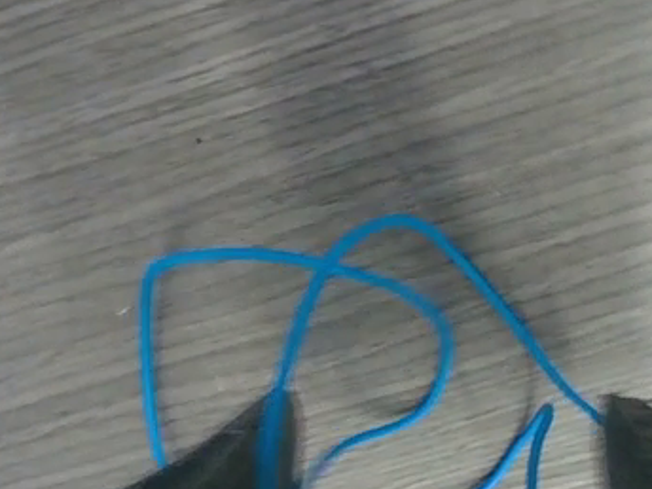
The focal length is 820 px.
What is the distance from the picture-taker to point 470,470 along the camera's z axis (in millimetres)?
172

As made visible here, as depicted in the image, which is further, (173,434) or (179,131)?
(173,434)

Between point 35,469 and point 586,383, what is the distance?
117 mm

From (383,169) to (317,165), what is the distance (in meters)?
0.012

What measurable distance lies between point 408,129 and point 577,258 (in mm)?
40

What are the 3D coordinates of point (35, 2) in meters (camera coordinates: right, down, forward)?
(-0.045, -0.038, 0.144)

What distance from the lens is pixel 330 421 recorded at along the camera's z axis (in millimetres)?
170

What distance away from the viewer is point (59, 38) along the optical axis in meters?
0.146

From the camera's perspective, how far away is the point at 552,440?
167mm

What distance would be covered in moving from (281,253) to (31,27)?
0.178 ft

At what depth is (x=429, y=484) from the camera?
6.86 inches

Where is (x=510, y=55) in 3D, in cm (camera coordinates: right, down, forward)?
(3.1, -3.2, 13.7)

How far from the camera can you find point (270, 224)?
0.154 meters

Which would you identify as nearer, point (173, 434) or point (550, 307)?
point (550, 307)

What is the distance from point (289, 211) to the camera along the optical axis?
6.02 inches

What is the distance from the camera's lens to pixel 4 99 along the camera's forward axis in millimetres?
151

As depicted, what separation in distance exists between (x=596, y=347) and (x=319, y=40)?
0.078m

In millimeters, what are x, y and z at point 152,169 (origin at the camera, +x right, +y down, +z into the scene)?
(-29, -13, 153)

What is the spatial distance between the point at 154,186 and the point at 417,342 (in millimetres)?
56

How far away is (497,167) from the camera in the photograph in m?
0.145
